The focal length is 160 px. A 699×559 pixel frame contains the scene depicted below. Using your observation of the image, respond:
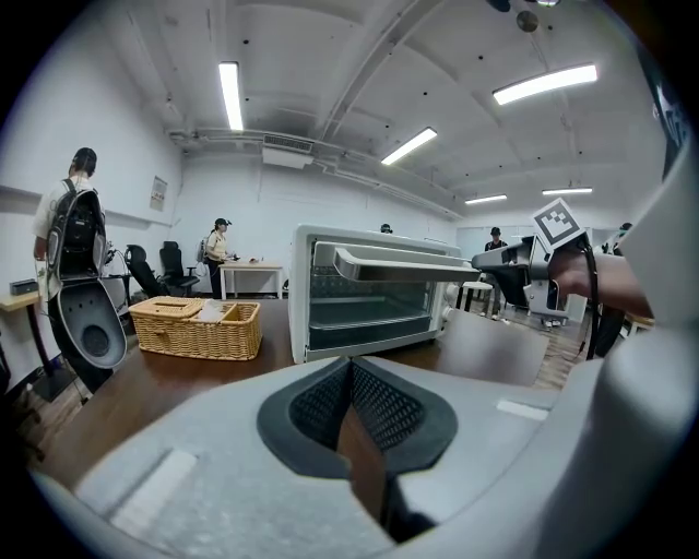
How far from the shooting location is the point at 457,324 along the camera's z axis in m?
0.562

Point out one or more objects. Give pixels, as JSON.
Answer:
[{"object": "door handle", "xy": [404, 265]}]

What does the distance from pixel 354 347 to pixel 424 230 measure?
543.1 centimetres

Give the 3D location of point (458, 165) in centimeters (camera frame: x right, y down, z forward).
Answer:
(275.5, -285.1, 323.3)

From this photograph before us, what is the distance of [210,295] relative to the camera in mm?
2748

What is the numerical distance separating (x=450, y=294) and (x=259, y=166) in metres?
4.172

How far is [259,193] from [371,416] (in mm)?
3993

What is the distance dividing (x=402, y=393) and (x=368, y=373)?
0.026 meters

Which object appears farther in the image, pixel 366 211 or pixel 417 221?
pixel 417 221

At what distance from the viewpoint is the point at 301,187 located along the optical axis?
11.080ft

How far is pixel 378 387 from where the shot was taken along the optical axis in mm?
79

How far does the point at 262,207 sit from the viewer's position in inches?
122.75

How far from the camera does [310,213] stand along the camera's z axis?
11.639ft

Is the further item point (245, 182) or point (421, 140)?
point (245, 182)

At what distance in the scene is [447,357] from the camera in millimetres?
349

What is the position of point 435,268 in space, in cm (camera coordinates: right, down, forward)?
(11.3, -1.3, 20.1)

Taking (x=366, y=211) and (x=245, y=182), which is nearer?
(x=245, y=182)

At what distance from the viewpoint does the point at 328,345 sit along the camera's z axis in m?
0.315
